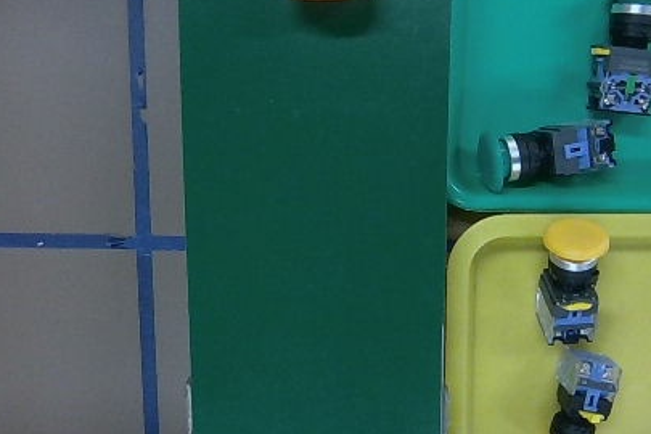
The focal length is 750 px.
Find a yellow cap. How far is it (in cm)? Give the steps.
Pixel: (576, 240)
Edge pixels: (544, 240), (608, 240)
Size in the image = 608 − 544 = 64 px
Real size ≈ 3.7 cm
Depth = focal length × real size / size in the image = 750 × 3.7 / 64 = 43.4 cm
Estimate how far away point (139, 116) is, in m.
0.482
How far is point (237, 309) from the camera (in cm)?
43.1
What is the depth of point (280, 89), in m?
0.413
